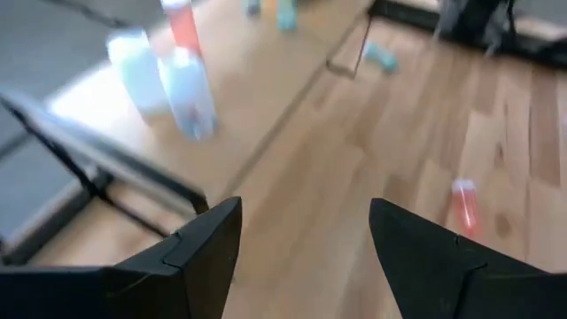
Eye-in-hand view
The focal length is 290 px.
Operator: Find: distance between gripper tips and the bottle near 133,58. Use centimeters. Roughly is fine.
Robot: 19 centimeters
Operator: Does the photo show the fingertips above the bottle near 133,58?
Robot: no
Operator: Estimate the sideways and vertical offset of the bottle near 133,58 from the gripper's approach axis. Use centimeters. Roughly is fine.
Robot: left 12 centimeters, up 6 centimeters
